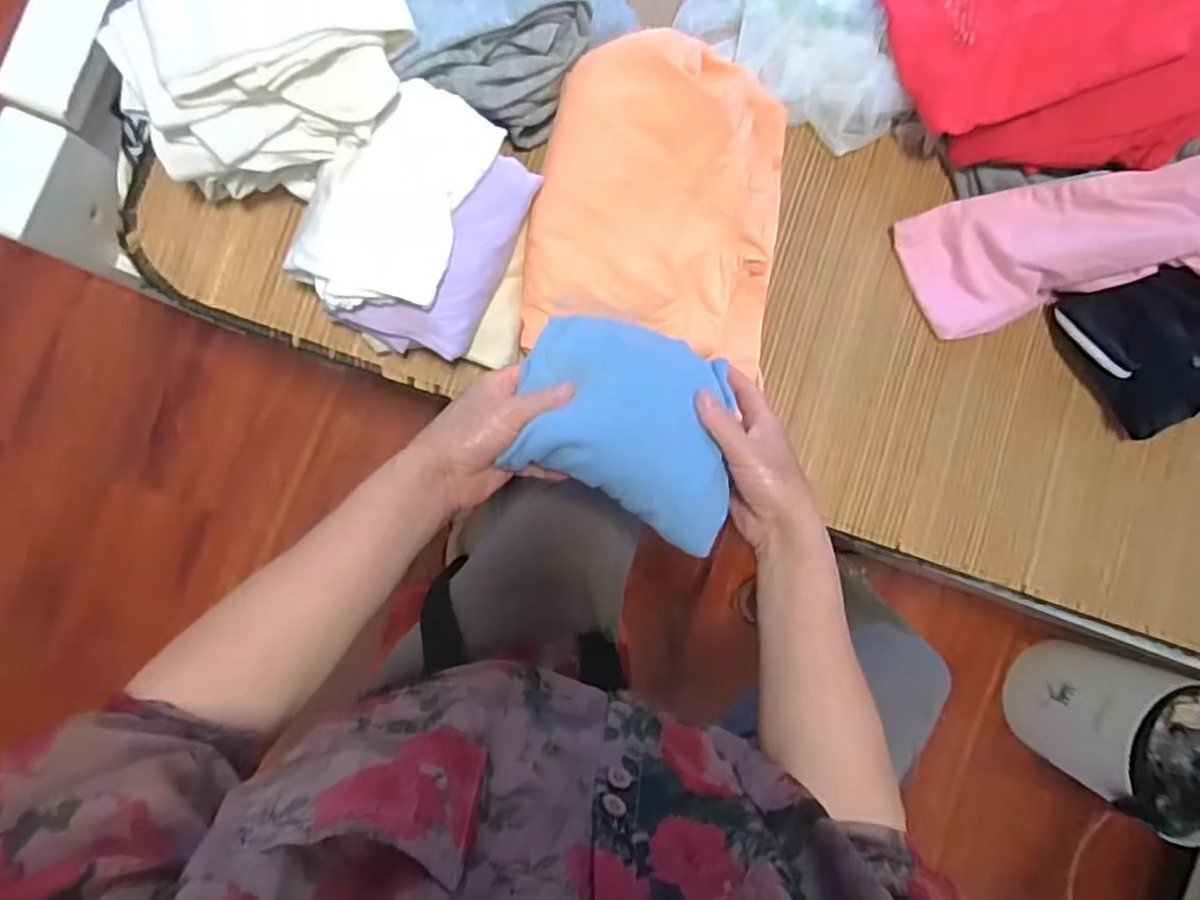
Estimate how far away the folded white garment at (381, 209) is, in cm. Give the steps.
Edges: (431, 85), (329, 310)
True size ~ 20.0 cm
Size in pixels = sqrt((431 - 329)**2 + (310 - 85)**2) = 247 px
Focal length ~ 690 px
Distance from the camera = focal length * true size / size in pixels = 690 * 20.0 / 247 = 55.9 cm
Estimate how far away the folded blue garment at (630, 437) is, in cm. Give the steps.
Edges: (518, 382), (729, 479)
True size ~ 16.8 cm
Size in pixels = sqrt((729 - 518)**2 + (479 - 382)**2) = 232 px
Distance from the camera = focal length * true size / size in pixels = 690 * 16.8 / 232 = 50.0 cm
